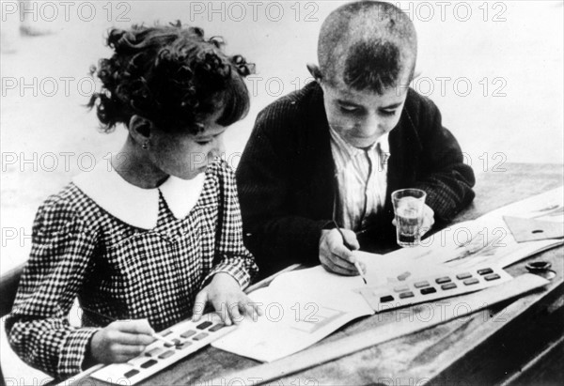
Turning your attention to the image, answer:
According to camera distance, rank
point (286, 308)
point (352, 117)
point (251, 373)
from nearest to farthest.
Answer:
point (251, 373) → point (286, 308) → point (352, 117)

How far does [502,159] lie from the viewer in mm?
1155

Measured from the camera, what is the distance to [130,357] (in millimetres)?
749

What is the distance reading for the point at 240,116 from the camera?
857 millimetres

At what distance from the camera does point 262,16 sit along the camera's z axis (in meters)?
0.97

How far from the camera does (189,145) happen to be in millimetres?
846

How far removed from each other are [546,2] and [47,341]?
0.93m

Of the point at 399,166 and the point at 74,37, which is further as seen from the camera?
the point at 399,166

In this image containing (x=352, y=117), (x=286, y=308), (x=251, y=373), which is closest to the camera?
(x=251, y=373)

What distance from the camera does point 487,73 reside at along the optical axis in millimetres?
1084

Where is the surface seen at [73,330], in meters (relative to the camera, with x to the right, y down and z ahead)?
(-0.26, 0.17, 0.80)

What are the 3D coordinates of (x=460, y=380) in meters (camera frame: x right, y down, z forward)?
(0.21, 0.22, 0.73)

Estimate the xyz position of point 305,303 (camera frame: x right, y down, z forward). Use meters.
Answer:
(0.03, 0.15, 0.87)

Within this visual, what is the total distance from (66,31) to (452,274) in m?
0.66

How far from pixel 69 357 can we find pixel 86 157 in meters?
0.28

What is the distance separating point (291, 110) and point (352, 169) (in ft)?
0.51

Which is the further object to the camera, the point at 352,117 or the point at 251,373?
the point at 352,117

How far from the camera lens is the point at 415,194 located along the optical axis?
1107mm

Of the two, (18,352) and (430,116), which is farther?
(430,116)

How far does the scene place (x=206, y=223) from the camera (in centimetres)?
96

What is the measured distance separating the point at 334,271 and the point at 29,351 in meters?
0.43

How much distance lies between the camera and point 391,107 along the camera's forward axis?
3.35 ft

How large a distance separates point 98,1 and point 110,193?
286mm
